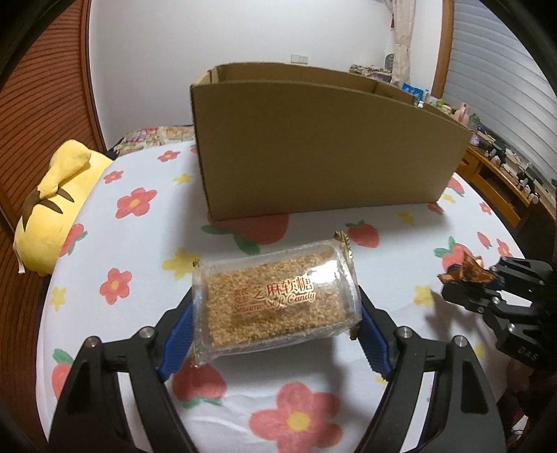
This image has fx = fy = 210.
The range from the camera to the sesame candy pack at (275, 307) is 3.6 in.
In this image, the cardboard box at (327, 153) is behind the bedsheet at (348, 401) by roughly 2.4 in.
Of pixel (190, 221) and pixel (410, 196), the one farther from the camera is pixel (410, 196).
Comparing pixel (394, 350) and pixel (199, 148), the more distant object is pixel (199, 148).
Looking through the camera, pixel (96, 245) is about 6.3 in away.
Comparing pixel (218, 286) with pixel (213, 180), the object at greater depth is pixel (213, 180).
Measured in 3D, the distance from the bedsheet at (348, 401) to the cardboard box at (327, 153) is 7.0 in.
